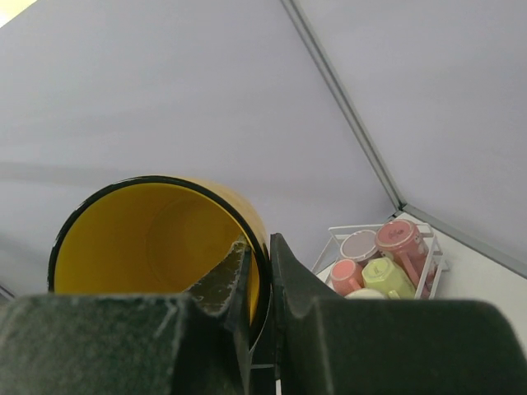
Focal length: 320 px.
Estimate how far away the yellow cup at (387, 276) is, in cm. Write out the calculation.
Actual size ≈ 9.4 cm
Edges: (366, 267), (415, 289)
Size in pixels = √((415 - 366)² + (289 - 267)²) = 54 px
Depth = focal length · actual size / size in pixels = 320 · 9.4 / 54 = 55.7 cm
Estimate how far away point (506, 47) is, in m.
0.378
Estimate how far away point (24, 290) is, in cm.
83.6
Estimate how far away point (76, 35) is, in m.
0.689
